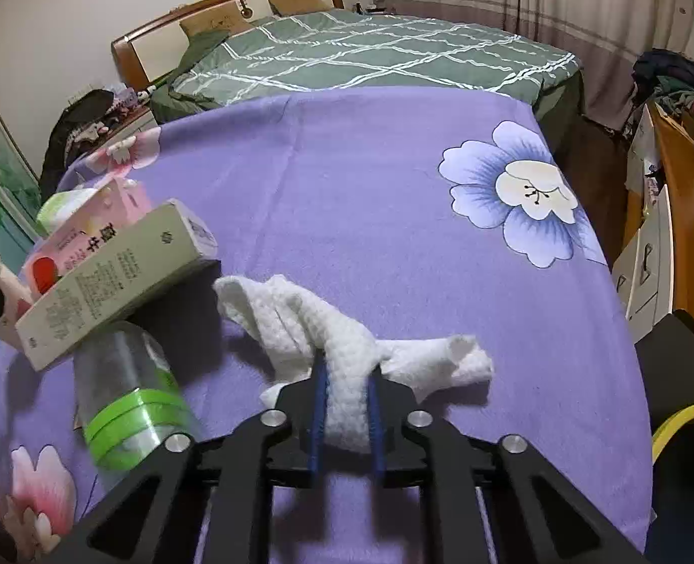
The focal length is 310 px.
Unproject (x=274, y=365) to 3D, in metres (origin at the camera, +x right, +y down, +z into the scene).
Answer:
(-0.031, 0.036, 0.126)

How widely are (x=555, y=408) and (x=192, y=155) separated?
1.166 feet

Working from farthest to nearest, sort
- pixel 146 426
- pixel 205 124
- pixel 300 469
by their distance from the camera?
pixel 205 124, pixel 146 426, pixel 300 469

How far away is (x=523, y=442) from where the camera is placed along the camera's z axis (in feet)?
0.205

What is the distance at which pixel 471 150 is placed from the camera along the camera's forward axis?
0.207m

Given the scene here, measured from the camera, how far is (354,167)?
0.215 metres

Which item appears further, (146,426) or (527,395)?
(527,395)

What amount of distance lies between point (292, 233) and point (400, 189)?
7.7cm

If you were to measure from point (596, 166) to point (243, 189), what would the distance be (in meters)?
2.116

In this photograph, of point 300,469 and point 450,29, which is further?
point 450,29

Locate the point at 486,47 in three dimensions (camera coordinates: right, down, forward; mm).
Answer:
(630, -1055, 980)

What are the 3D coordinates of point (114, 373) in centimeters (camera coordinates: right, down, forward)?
(-9.4, 3.7, 9.4)

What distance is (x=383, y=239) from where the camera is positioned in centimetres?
17.6

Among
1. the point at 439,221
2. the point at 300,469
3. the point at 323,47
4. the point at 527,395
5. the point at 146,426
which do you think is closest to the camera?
the point at 300,469

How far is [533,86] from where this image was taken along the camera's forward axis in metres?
0.678

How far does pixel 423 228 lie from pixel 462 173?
61 mm

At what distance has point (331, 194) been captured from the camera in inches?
8.01

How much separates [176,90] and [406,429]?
5.747 ft

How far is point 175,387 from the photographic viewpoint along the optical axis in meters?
0.114

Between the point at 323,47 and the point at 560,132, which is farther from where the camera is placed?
the point at 323,47

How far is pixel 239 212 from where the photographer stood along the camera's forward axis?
8.13 inches

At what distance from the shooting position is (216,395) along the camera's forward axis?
0.134 meters

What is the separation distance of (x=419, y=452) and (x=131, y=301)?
4.87 inches
